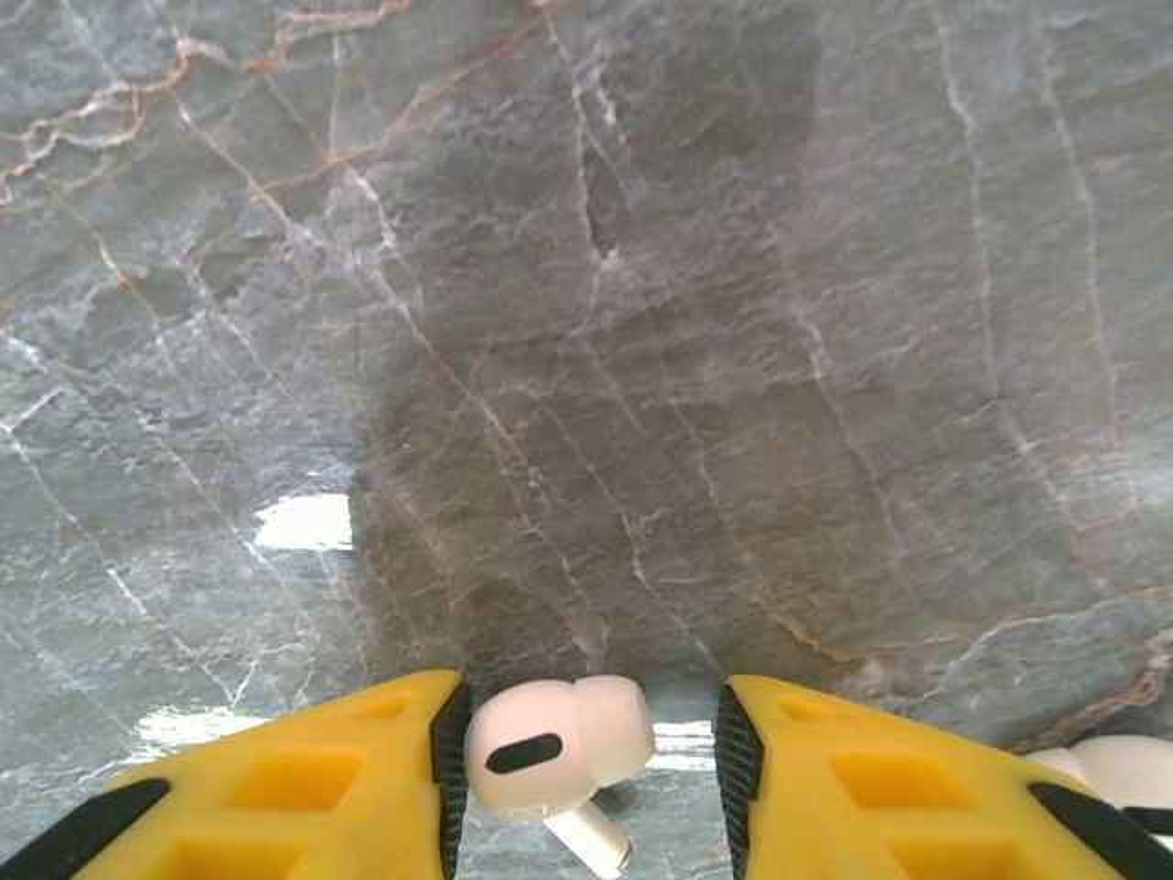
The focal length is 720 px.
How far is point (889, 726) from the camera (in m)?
0.073
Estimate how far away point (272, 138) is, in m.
0.068
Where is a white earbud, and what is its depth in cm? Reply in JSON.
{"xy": [547, 743], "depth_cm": 8.1}
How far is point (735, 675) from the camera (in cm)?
8.7
